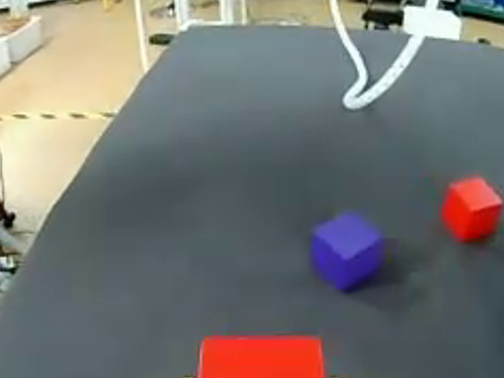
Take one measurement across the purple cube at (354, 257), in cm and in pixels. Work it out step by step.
Physical span ≈ 4.1 cm
Edges: (323, 226), (371, 274)
Span in the image = √((371 − 323)² + (274 − 226)²) = 68 px
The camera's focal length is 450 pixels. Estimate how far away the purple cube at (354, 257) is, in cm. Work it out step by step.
Depth = focal length × physical span ÷ span in the image = 450 × 4.1 ÷ 68 = 27.1 cm
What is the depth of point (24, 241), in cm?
136.1
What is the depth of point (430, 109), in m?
0.44
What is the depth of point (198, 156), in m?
0.37
